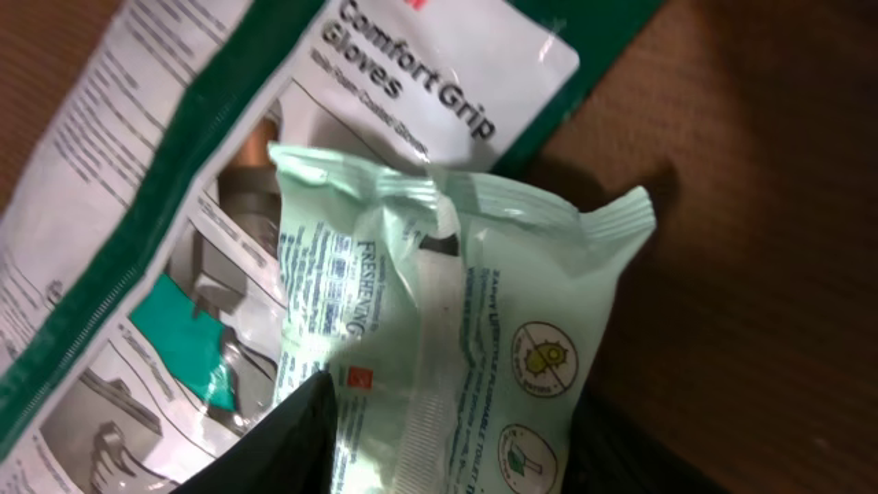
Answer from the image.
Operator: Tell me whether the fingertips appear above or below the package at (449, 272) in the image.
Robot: The fingertips appear below the package at (449, 272) in the image.
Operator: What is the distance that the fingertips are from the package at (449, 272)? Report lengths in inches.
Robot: 1.3 in in a straight line.
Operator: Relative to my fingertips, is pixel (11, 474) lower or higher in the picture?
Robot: Pixel (11, 474) is lower in the picture.
